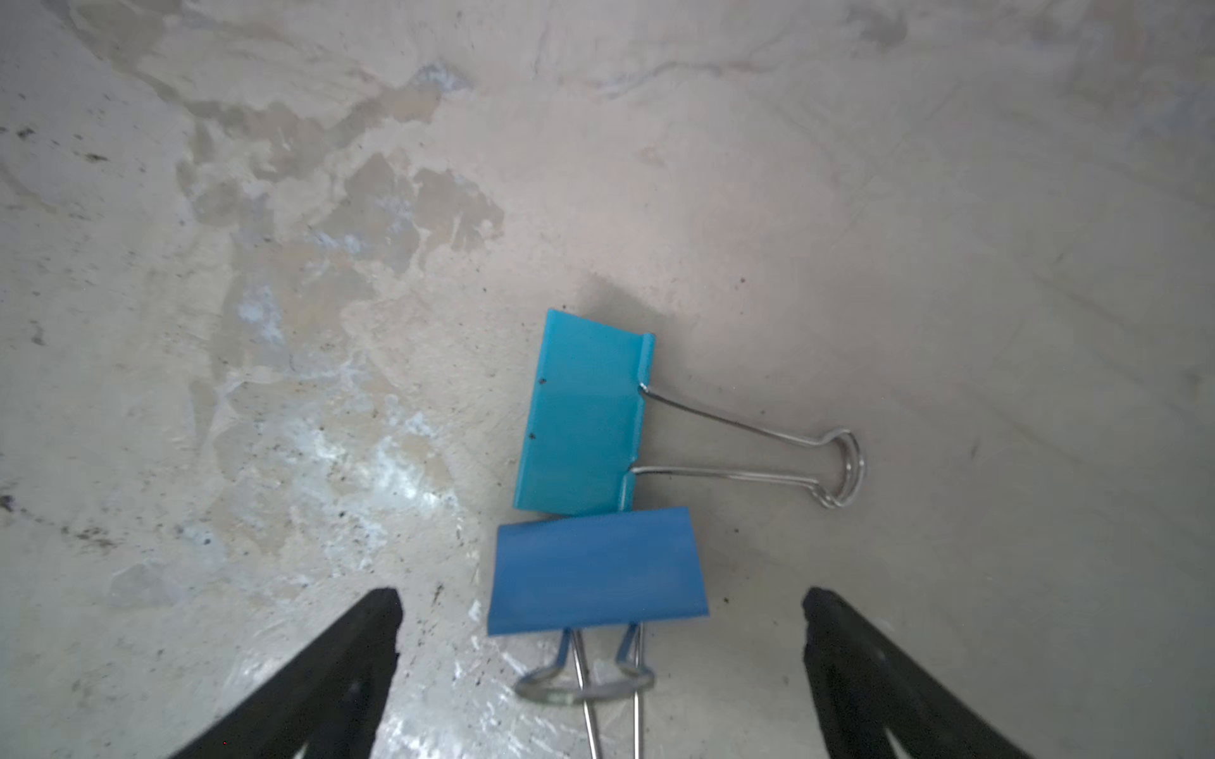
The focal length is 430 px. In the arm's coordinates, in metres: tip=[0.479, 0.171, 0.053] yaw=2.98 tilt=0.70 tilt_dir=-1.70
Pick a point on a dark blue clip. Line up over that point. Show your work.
Dark blue clip: pixel (594, 569)
Going straight down, the gripper lands at: (604, 611)
Gap right in the image ≈ -0.002 m
Gap up in the image ≈ 0.009 m
Image right, in the arm's axes = (cos(yaw), sin(yaw)) = (cos(2.98), sin(2.98)) = (-0.987, 0.161)
Image up, in the arm's axes = (-sin(yaw), cos(yaw)) = (-0.161, -0.987)
Move = gap right × image right + gap up × image up = -0.002 × (-0.987, 0.161) + 0.009 × (-0.161, -0.987) = (0.001, -0.009) m
Target = tip + move = (0.479, 0.171) + (0.001, -0.009) = (0.480, 0.162) m
Distance to move = √(0.001² + (-0.009)²) = 0.009 m
Lined up before moving (within 0.02 m)? 0.009 < 0.02, so yes
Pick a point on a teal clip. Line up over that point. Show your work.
Teal clip: pixel (577, 415)
Going straight down, the gripper lands at: (604, 611)
Gap right in the image ≈ -0.007 m
Gap up in the image ≈ 0.044 m
Image right, in the arm's axes = (cos(yaw), sin(yaw)) = (cos(2.98), sin(2.98)) = (-0.987, 0.161)
Image up, in the arm's axes = (-sin(yaw), cos(yaw)) = (-0.161, -0.987)
Move = gap right × image right + gap up × image up = -0.007 × (-0.987, 0.161) + 0.044 × (-0.161, -0.987) = (0.000, -0.045) m
Target = tip + move = (0.479, 0.171) + (0.000, -0.045) = (0.479, 0.126) m
Distance to move = √(0.000² + (-0.045)²) = 0.045 m
Lined up before moving (within 0.02 m)? 0.045 ≥ 0.02, so no
